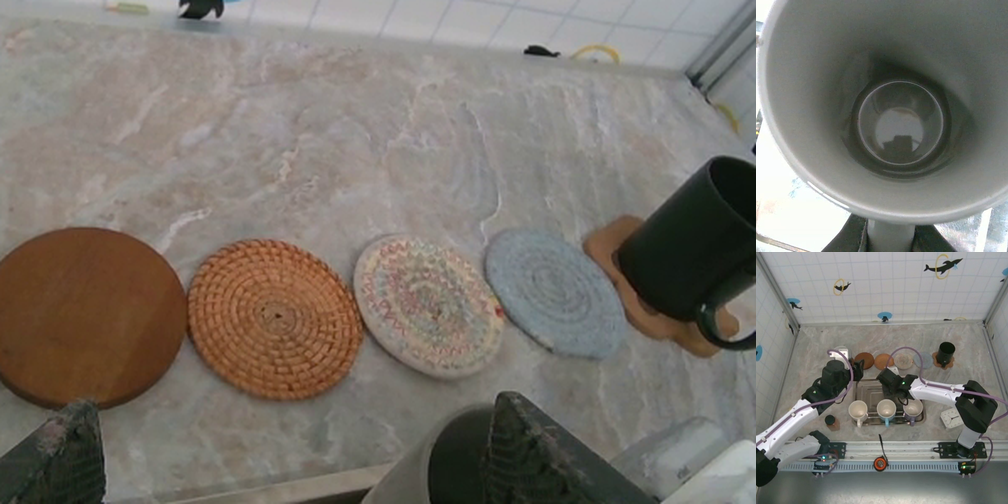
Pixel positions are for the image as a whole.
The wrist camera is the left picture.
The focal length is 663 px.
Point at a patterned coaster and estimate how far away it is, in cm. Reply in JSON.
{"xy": [426, 304], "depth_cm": 42.9}
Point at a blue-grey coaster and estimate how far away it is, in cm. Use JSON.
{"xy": [556, 292], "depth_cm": 46.9}
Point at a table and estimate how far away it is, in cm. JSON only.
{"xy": [256, 133], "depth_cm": 50.0}
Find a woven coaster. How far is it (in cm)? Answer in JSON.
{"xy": [275, 318], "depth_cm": 39.3}
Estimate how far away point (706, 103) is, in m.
0.741
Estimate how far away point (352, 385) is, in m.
0.384
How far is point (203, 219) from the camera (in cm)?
43.2
